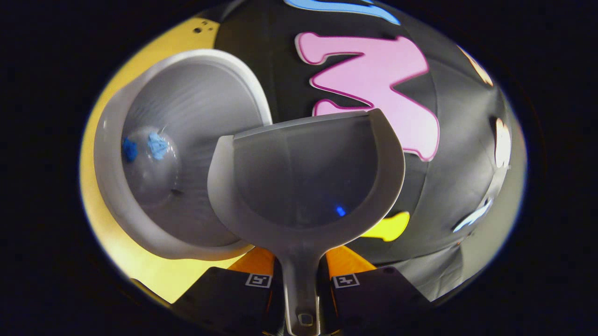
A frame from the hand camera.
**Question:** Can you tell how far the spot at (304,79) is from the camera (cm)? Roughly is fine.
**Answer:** 23 cm

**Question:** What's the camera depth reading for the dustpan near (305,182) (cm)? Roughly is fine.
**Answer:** 16 cm

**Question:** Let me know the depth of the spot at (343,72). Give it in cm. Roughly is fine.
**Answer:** 21 cm

